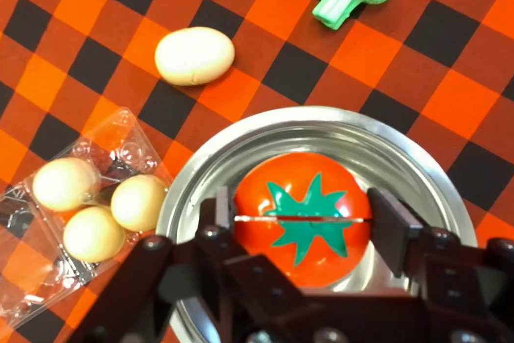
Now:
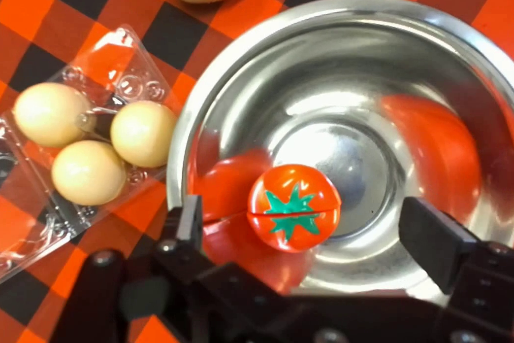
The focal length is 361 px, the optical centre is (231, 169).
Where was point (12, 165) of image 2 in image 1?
[32, 219]
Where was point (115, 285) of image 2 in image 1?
on the gripper
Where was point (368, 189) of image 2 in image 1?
hidden
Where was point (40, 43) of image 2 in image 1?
[55, 113]
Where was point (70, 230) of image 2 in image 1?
[80, 279]
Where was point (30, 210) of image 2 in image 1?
[47, 256]
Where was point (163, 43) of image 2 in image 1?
[158, 115]
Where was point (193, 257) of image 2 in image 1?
on the gripper
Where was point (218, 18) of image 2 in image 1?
[205, 94]
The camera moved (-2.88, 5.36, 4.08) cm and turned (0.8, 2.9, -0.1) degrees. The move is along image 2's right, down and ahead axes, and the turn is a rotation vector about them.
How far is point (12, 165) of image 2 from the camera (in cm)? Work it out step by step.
Match in image 1: (32, 219)
Lens distortion: small
Corrected for the turn = (32, 219) rotated by (-0.8, -2.9, 0.1) degrees = (7, 225)
Disparity in y = 225 − 165 = 60 px
Pixels from centre = 225 − 169 = 56 px
Depth = (focal length × move down − pixels from centre × move ahead) ÷ disparity = (361 × 5.36 − 56 × 4.08) ÷ 60 = (1934.96 − 228.48) ÷ 60 = 1706.48 ÷ 60 = 28.4 cm
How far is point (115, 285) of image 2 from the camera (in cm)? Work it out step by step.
Match in image 1: it moves with the camera, so can't triangulate
Estimated depth ≈ 9.6 cm
